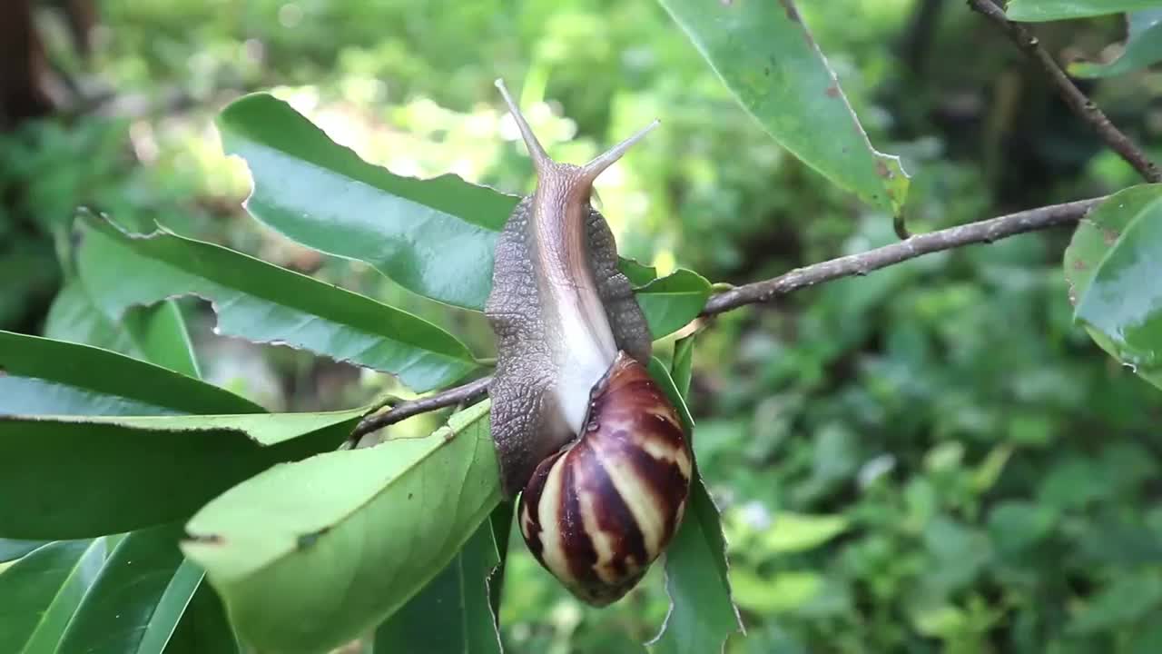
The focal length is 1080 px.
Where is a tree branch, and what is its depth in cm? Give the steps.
Location: (792, 285)
Edges: (351, 437), (1100, 198)
Size in the image = √((1100 − 351)² + (437 − 198)²) = 786 px
Real size ≈ 17.2 cm
Distance from the camera = focal length × real size ÷ size in the image = 1080 × 17.2 ÷ 786 = 23.6 cm
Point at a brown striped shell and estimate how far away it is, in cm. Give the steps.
Location: (610, 488)
Edges: (573, 592), (650, 379)
Size in the image = √((650 − 573)² + (592 − 379)²) = 226 px
Real size ≈ 5.0 cm
Distance from the camera = focal length × real size ÷ size in the image = 1080 × 5.0 ÷ 226 = 23.9 cm
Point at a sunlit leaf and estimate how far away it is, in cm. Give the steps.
Location: (379, 208)
Edges: (225, 145), (664, 327)
Size in the image = √((664 − 225)² + (327 − 145)²) = 475 px
Real size ≈ 11.3 cm
Distance from the camera = focal length × real size ÷ size in the image = 1080 × 11.3 ÷ 475 = 25.7 cm
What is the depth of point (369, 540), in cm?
19.7
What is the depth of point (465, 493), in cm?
22.2
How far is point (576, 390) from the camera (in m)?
0.273
